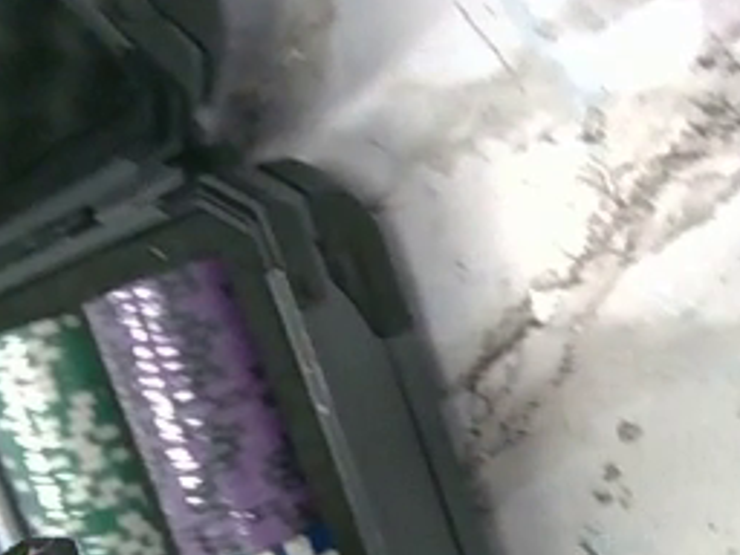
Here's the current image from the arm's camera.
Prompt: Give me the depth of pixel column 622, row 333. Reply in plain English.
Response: Seen from the camera, pixel column 622, row 333 lies at a depth of 27.0 cm.

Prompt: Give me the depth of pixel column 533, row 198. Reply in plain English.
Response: Seen from the camera, pixel column 533, row 198 lies at a depth of 27.6 cm.

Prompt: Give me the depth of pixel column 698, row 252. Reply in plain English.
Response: Seen from the camera, pixel column 698, row 252 lies at a depth of 25.7 cm.

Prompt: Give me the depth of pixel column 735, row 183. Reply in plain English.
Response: Seen from the camera, pixel column 735, row 183 lies at a depth of 25.0 cm.

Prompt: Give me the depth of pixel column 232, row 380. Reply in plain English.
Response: Seen from the camera, pixel column 232, row 380 lies at a depth of 25.9 cm.

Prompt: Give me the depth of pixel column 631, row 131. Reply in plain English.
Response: Seen from the camera, pixel column 631, row 131 lies at a depth of 26.0 cm.

